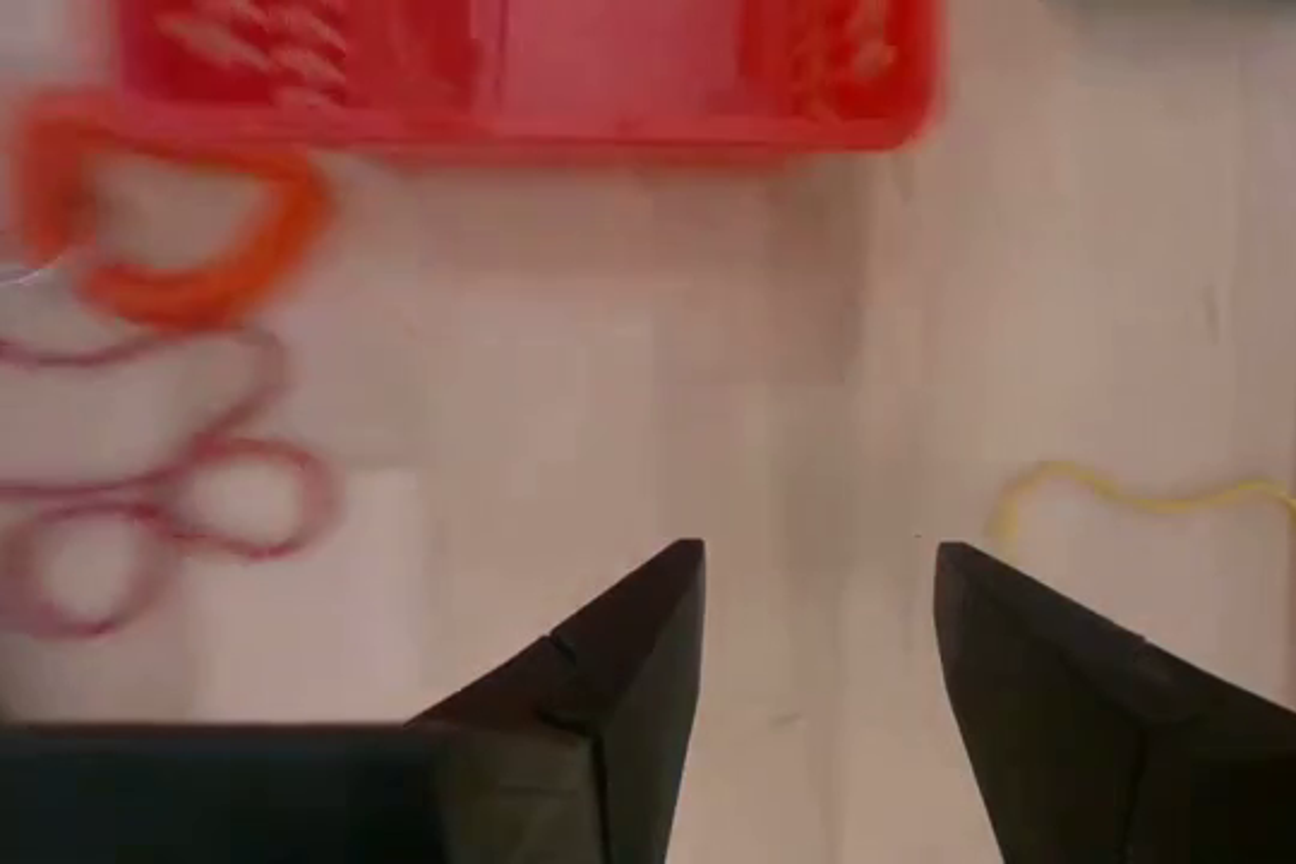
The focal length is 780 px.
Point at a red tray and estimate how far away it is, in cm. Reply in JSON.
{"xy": [440, 75], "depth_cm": 15.5}
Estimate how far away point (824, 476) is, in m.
0.173
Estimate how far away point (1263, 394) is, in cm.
18.7
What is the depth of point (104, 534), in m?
0.153
